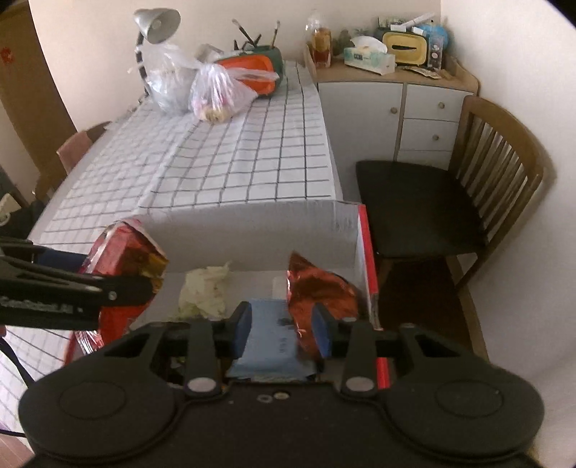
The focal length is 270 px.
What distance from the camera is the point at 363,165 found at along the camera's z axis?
0.934 metres

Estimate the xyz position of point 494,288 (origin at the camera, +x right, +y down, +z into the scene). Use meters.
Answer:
(0.757, 0.153, 0.731)

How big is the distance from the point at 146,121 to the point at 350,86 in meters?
0.676

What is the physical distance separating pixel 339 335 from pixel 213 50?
2.815 feet

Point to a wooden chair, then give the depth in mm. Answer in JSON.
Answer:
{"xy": [496, 173], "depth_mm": 624}

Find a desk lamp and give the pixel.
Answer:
(154,25)

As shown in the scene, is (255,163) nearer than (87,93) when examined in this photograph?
Yes

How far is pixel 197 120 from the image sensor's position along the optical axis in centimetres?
64.9

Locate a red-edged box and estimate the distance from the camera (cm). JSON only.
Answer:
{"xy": [270, 223], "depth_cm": 26.9}

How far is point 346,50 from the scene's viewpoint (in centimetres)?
72.5

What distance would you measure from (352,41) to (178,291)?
942 mm

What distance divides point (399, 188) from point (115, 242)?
886 mm

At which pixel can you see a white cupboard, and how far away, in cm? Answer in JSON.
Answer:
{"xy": [396, 107], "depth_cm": 75.1}

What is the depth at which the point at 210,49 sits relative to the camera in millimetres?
633

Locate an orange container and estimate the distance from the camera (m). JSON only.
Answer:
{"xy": [262, 63], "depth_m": 0.576}

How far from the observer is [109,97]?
96.0 centimetres

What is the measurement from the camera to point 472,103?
63.6cm

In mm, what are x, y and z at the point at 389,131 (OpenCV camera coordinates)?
(373, -398, 828)

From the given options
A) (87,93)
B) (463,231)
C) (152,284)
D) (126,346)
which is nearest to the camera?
(126,346)

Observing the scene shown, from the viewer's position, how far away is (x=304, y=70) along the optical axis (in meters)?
0.814

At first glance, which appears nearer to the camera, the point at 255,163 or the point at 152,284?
the point at 152,284

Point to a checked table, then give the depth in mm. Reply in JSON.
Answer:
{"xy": [251, 162], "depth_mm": 487}

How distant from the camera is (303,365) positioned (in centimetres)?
19.7
